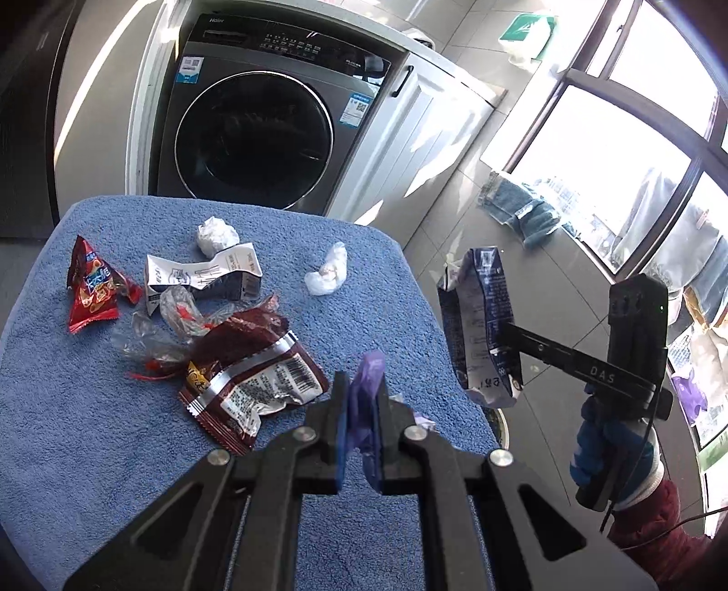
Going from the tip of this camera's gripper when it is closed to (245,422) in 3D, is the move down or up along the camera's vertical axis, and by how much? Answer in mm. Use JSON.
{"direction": "down", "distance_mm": 56}

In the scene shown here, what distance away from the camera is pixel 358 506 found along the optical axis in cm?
19.4

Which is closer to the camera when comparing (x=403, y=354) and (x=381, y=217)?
(x=403, y=354)

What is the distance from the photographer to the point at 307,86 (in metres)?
0.581

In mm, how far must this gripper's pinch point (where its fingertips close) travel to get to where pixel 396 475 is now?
65

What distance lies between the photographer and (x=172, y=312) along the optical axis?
17.7 cm

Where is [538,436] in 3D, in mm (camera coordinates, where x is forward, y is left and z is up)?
(610, -505, -368)

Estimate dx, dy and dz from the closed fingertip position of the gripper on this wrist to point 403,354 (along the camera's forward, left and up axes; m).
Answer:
(0.210, -0.054, -0.025)

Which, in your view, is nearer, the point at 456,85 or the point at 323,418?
the point at 323,418

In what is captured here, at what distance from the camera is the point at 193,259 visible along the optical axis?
29.2 cm

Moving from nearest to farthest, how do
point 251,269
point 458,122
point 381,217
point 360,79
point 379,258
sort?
point 251,269 → point 379,258 → point 360,79 → point 458,122 → point 381,217

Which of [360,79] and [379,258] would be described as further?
[360,79]

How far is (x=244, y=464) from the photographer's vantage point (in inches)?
2.67

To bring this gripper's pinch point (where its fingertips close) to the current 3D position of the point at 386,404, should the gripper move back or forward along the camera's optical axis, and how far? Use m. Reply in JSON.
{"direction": "back", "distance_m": 0.034}

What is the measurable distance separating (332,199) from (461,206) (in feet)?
1.563

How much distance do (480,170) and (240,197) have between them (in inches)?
32.76

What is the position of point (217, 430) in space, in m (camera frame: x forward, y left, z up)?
(0.181, 0.111, -0.096)

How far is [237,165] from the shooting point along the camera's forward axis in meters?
0.701

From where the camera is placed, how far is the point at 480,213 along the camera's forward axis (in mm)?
869

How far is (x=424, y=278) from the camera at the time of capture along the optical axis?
111.7cm

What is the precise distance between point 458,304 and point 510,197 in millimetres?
730

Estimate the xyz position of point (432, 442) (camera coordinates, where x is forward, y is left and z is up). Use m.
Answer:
(0.076, -0.022, -0.042)

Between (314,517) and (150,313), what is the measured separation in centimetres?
23.6

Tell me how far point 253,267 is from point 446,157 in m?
0.936

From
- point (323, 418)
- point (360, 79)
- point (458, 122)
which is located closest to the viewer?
point (323, 418)

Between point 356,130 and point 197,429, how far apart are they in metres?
0.866

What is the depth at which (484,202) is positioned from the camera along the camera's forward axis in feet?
2.759
